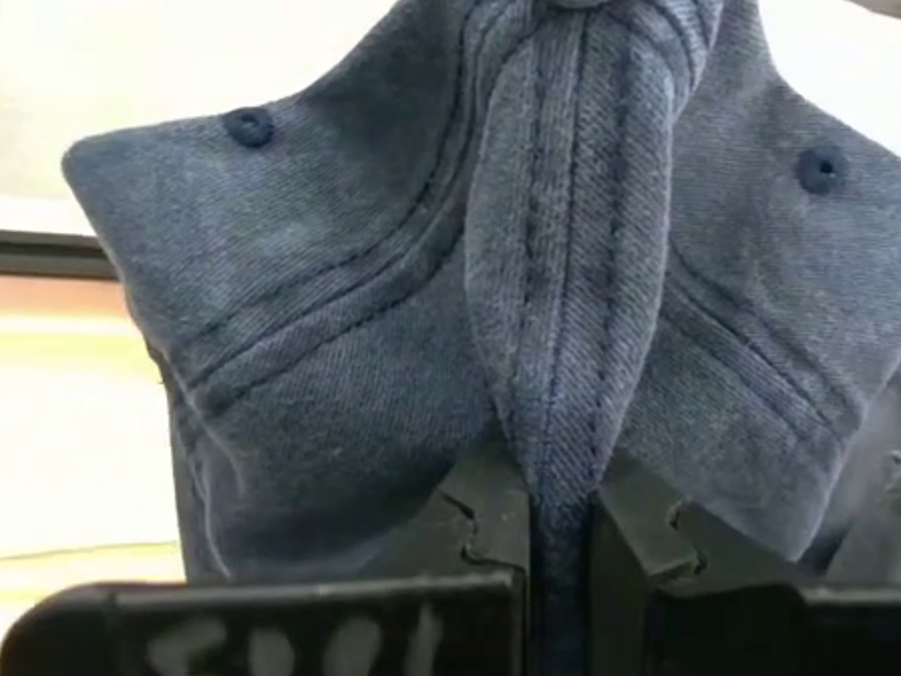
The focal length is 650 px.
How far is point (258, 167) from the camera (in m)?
0.113
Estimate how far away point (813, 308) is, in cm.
11.0
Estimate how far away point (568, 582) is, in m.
0.087
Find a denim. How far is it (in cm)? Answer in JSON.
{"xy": [546, 242], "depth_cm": 9.1}
